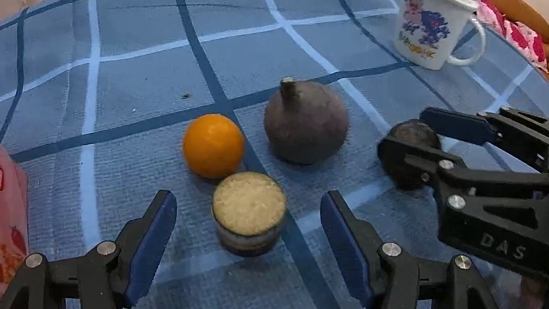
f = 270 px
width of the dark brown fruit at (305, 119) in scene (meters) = 0.05
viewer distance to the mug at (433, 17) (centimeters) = 21
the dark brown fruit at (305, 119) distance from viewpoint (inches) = 5
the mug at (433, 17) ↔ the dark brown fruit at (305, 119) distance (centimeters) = 21
